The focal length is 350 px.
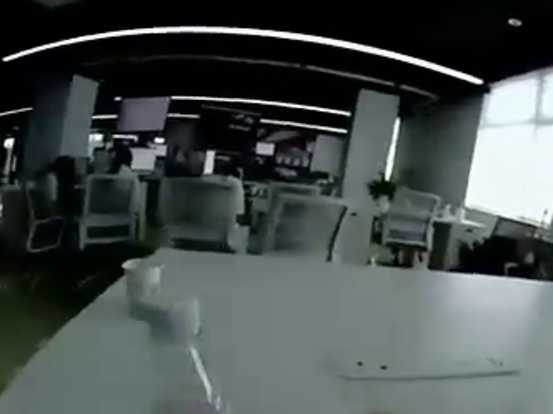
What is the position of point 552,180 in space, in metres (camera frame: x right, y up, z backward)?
(2.536, 0.380, -2.607)

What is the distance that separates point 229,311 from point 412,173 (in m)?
6.016

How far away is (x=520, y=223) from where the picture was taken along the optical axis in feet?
7.824

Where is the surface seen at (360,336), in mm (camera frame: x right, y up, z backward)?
(131, -208, -529)

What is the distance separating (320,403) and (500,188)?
3.980 m

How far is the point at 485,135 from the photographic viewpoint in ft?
12.950

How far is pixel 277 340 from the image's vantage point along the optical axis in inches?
19.98

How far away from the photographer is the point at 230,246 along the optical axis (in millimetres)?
2200

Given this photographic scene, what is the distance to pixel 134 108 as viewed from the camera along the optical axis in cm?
318.2

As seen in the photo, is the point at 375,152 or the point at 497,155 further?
the point at 375,152

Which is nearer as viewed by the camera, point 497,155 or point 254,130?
point 254,130

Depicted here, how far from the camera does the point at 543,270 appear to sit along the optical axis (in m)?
2.115

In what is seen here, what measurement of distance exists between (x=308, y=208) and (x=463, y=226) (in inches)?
79.05

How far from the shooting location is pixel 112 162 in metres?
2.677

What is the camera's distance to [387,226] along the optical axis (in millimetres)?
3117

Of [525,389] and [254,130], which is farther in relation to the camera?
[254,130]

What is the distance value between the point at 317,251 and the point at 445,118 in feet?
14.577

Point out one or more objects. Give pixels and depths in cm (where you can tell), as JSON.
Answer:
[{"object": "clear plastic bottle", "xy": [185, 376]}, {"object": "flat white strip", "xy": [425, 364], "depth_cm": 43.2}, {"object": "white table", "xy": [500, 318], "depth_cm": 61.4}]
